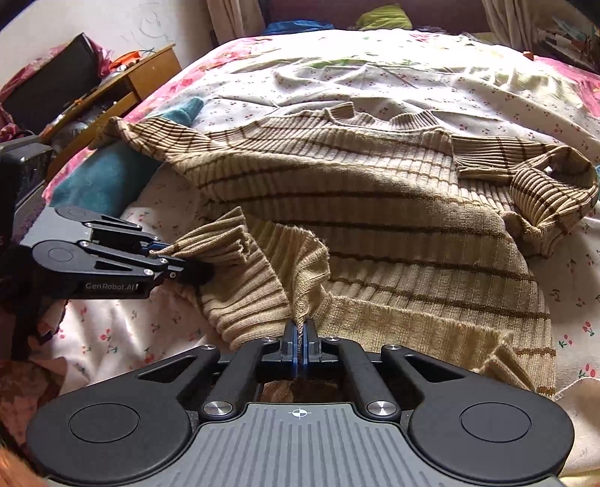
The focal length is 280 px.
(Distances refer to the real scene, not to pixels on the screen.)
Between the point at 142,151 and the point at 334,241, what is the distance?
345 mm

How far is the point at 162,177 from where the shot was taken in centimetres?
38.7

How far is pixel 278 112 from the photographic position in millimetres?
442

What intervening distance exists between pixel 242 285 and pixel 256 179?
0.122 meters

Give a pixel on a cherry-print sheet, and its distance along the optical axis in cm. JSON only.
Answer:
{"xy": [124, 329], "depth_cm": 22.5}

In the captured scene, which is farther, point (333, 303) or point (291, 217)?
point (291, 217)

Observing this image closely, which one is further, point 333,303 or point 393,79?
point 393,79

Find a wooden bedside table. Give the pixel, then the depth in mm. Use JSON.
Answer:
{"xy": [124, 85], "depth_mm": 1057}

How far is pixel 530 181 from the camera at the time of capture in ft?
0.617

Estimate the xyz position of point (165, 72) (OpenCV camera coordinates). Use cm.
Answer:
(-76.7, -105.5, 119.2)

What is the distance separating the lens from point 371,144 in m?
0.309

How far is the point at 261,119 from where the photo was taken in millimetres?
408

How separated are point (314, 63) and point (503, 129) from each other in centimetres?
45.3

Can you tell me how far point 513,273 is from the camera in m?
0.154

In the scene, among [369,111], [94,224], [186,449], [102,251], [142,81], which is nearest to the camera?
[186,449]

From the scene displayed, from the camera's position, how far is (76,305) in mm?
239

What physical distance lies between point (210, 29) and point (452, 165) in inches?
104.19

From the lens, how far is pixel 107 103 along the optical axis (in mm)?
1029

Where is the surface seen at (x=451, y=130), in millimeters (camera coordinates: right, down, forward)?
(194, -165, 296)
